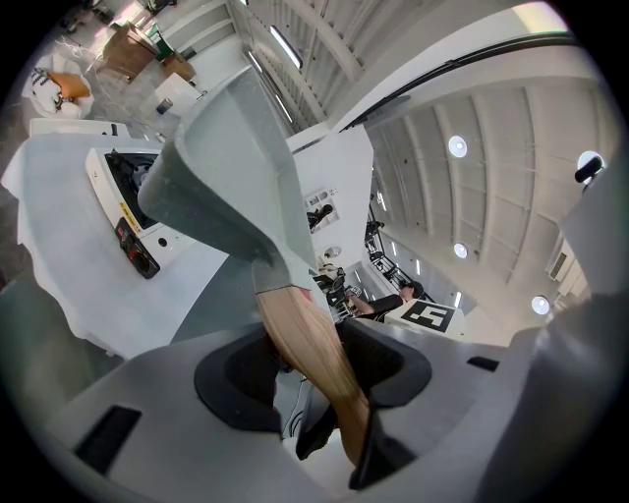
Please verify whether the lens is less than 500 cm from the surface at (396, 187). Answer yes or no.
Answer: No.
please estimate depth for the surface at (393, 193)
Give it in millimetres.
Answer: Estimated at 6998 mm.
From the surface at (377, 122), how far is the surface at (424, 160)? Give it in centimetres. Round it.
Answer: Close to 232 cm.
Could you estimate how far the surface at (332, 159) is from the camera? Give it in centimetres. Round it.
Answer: About 355 cm from the camera.
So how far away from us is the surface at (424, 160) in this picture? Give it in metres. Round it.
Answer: The camera is 4.45 m from the surface at (424, 160).
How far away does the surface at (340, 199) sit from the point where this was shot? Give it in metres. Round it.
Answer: The depth is 4.04 m.
